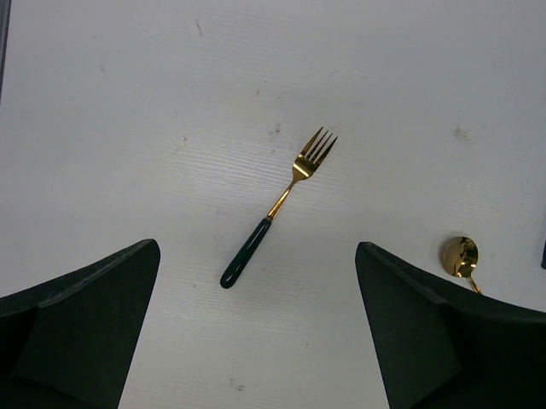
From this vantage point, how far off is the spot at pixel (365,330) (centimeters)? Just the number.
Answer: 35.1
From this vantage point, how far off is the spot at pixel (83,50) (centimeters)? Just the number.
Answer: 33.7
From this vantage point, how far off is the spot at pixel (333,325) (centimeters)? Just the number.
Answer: 35.0
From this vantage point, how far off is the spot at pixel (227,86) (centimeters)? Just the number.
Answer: 34.1
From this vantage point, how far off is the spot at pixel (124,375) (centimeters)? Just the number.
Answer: 11.7
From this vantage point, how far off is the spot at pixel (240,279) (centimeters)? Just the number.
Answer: 34.7
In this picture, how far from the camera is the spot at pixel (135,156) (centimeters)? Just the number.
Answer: 34.1
